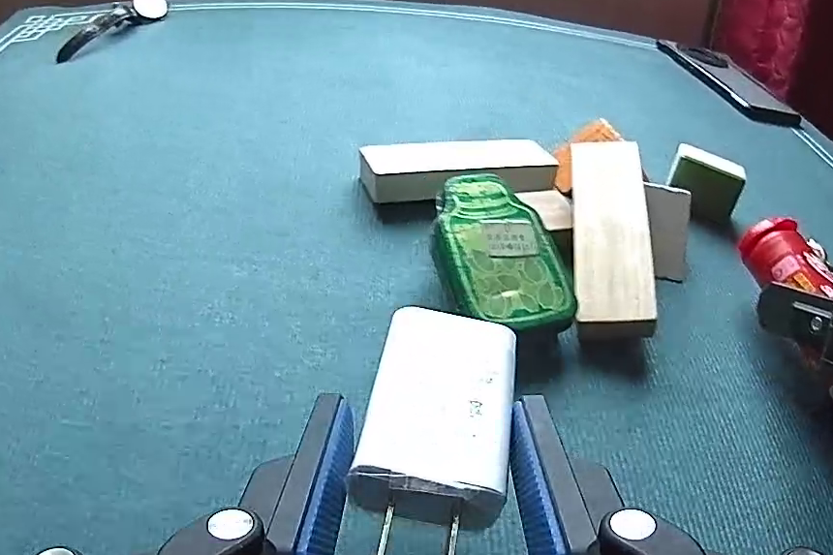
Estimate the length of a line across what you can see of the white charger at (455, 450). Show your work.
Actual size ~ 2.7 cm
Opposite edges: (361, 430), (507, 461)
Size in pixels = sqrt((507 - 361)**2 + (461 - 430)**2) = 149 px
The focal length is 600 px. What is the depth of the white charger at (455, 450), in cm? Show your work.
Distance = focal length * actual size / size in pixels = 600 * 2.7 / 149 = 10.9 cm
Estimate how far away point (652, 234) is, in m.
0.256
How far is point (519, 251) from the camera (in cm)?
21.2
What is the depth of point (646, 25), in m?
0.740
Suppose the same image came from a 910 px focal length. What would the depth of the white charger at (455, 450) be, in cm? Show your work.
Distance = focal length * actual size / size in pixels = 910 * 2.7 / 149 = 16.5 cm
